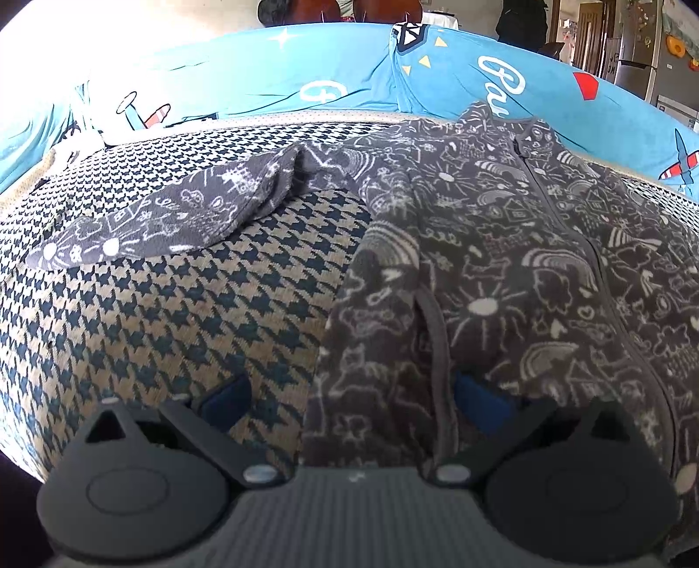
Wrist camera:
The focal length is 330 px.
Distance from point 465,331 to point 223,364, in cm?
12.4 cm.

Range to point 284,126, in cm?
42.5 cm.

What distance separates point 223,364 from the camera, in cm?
15.9 cm.

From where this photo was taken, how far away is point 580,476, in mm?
49 mm.

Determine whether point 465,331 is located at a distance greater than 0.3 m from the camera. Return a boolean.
False

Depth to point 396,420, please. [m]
0.122 m.

